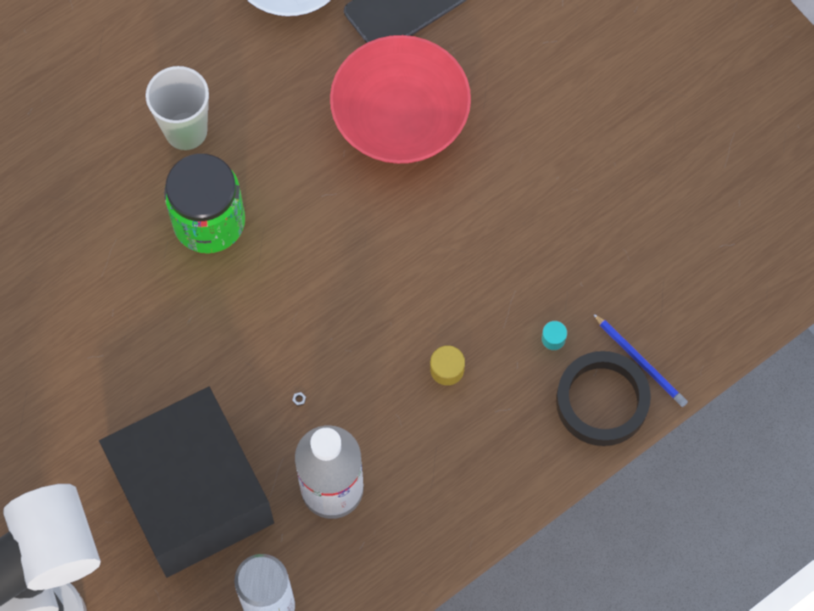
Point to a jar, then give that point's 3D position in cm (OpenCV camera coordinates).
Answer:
(204,203), at (-21.7, -11.0, 216.7)

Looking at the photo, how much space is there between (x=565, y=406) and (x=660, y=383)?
112 mm

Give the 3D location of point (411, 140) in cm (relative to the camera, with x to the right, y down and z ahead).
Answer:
(0.5, -18.8, 230.1)

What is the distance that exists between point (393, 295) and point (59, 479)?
0.415 m

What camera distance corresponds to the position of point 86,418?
2193mm

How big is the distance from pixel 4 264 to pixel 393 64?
496 millimetres

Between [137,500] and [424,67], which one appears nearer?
[137,500]

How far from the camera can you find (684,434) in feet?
9.441

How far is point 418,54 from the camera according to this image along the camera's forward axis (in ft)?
7.586

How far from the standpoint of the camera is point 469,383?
7.238 feet

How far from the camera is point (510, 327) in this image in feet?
7.310

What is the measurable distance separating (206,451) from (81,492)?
171 millimetres

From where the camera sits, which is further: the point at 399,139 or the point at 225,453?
the point at 399,139

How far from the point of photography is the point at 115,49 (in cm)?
234.5

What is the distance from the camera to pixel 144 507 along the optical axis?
81.18 inches

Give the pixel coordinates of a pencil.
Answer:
(642, 361)

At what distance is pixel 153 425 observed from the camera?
2.092 m

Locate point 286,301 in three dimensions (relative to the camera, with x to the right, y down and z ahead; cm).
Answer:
(-13.4, -0.4, 223.9)
